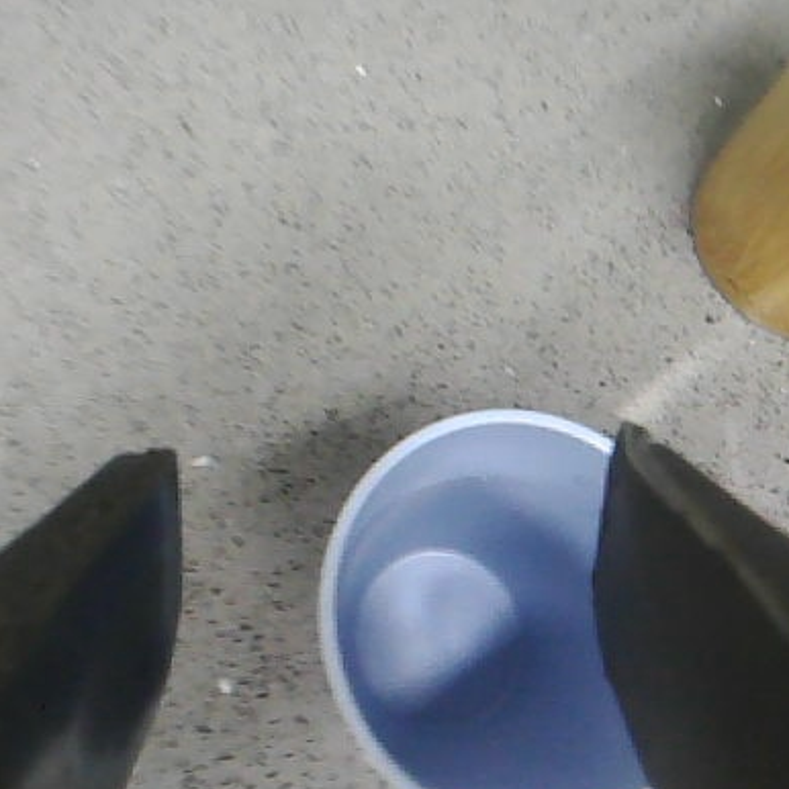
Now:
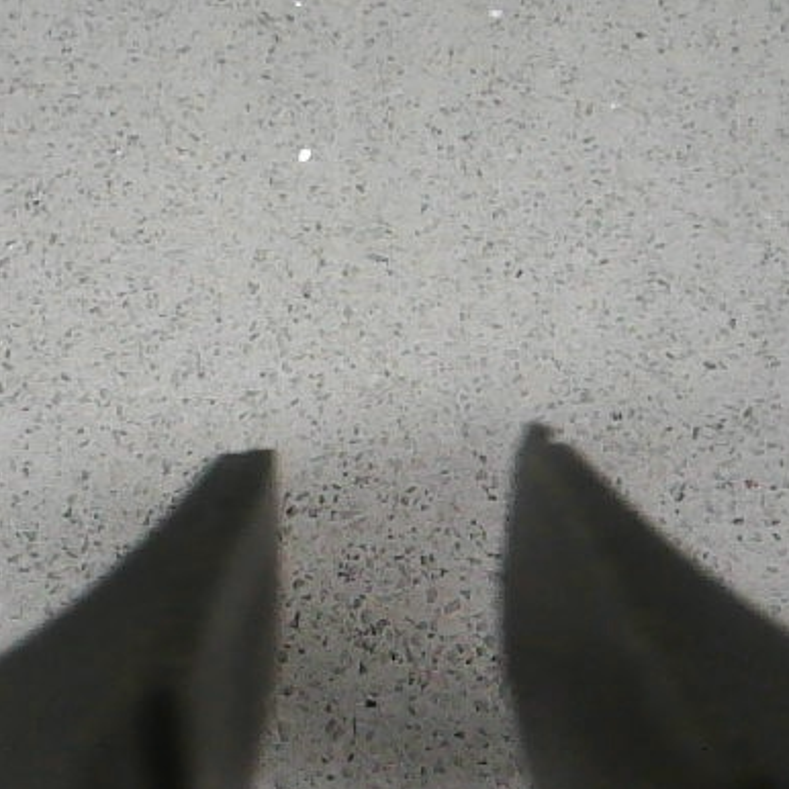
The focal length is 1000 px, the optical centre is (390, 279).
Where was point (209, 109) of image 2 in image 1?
out of view
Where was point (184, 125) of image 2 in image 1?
out of view
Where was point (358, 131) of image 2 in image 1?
out of view
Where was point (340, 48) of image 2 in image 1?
out of view
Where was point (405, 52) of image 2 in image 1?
out of view
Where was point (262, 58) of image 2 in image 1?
out of view
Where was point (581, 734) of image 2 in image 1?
on the gripper
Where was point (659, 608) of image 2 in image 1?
on the gripper
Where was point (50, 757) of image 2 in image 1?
on the gripper
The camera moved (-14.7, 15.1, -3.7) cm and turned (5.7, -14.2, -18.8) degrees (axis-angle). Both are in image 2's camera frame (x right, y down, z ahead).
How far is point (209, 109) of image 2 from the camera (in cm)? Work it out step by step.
Match in image 1: out of view, so can't triangulate
Depth by eye ≈ 31.7 cm
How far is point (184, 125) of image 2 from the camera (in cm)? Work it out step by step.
Match in image 1: out of view, so can't triangulate
Depth by eye ≈ 31.5 cm
